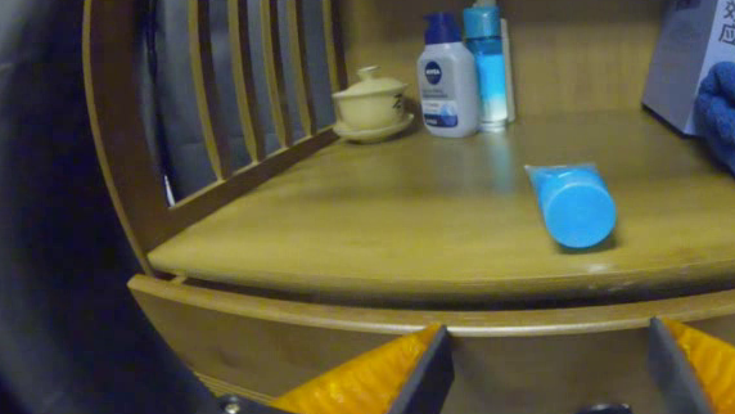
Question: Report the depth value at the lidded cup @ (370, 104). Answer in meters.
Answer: 0.416 meters

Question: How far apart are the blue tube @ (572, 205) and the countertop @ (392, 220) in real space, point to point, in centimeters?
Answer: 10.9 centimeters

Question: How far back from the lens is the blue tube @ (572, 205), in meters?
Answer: 0.153 meters

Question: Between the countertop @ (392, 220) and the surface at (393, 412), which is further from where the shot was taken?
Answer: the countertop @ (392, 220)

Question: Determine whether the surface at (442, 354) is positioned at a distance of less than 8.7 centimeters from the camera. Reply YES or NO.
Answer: NO

